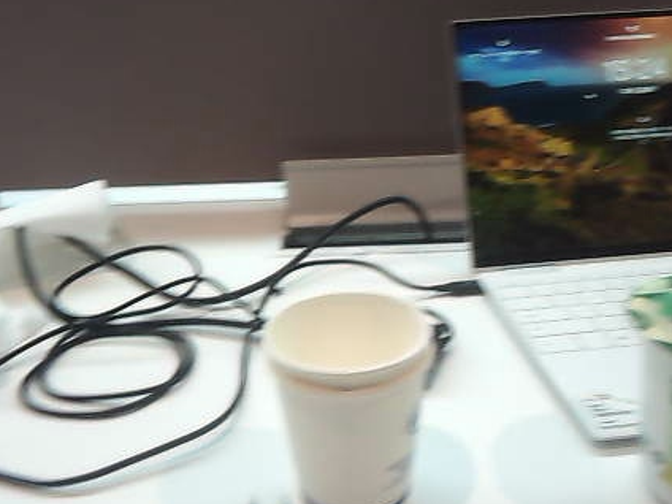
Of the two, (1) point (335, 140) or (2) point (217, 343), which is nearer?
(2) point (217, 343)

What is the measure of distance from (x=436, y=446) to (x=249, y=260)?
291 mm

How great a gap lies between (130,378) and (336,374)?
22.6 centimetres

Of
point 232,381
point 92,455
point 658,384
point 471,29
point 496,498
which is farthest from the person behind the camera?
point 471,29

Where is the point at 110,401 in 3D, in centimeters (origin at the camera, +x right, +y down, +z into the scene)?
(-13.8, 9.2, 44.3)

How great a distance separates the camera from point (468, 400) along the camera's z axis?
0.430 m

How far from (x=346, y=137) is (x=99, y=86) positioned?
0.252 m

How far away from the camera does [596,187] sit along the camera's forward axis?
58.4cm

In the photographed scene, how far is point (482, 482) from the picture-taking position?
0.366 meters

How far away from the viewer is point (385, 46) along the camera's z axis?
70.3 cm

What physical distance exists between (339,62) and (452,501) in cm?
47.5

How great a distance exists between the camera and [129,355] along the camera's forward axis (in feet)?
1.620

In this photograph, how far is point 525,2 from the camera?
0.689 m

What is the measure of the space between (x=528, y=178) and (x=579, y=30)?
125 mm

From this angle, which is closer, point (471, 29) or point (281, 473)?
point (281, 473)

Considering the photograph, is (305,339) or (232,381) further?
(232,381)

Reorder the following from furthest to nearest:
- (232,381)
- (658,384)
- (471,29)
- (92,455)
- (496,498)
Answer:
(471,29)
(232,381)
(92,455)
(496,498)
(658,384)

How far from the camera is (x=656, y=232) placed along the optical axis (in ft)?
1.933

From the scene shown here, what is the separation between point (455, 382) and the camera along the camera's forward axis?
17.57 inches

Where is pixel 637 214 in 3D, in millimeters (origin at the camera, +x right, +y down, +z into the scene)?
(246, -30, 587)

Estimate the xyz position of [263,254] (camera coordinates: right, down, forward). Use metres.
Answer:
(-0.065, 0.002, 0.647)

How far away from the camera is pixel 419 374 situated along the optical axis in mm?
306

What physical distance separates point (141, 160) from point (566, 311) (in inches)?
18.13
